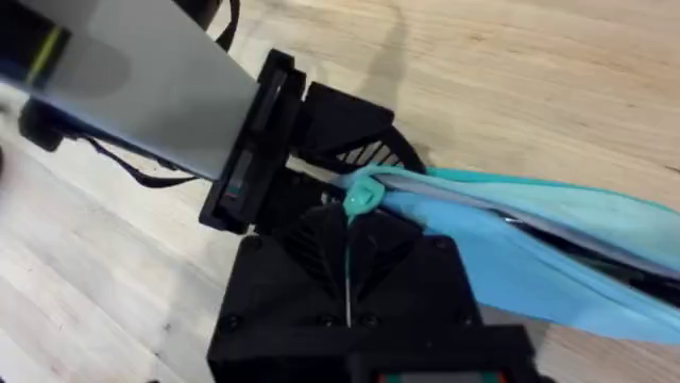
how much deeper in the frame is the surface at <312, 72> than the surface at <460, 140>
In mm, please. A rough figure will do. 59
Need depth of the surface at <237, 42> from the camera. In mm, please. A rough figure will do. 405
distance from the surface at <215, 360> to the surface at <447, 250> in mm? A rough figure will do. 83
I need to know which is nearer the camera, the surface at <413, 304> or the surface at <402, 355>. surface at <402, 355>
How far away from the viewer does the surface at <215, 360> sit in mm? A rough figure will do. 99
